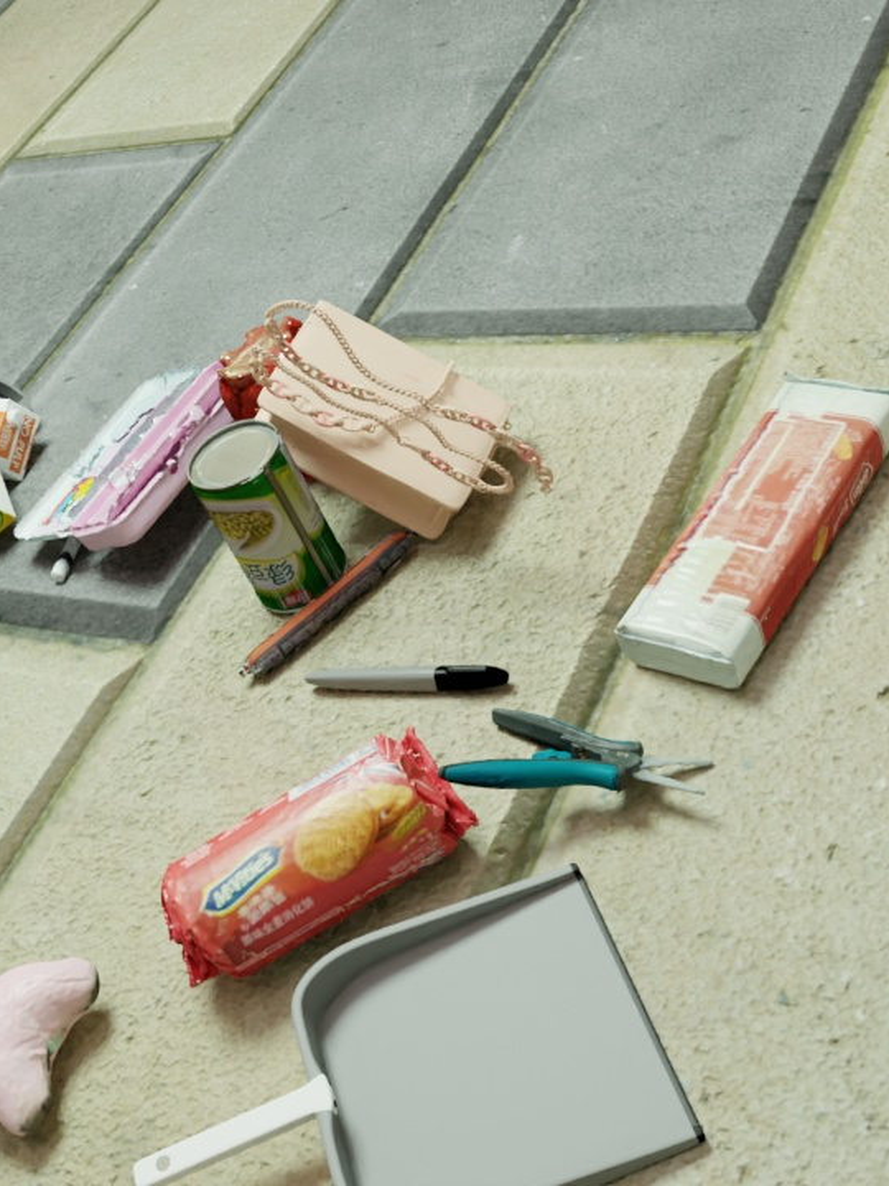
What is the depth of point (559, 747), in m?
0.820
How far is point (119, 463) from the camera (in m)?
1.151
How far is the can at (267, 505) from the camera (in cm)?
100.3
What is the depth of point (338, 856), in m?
0.783
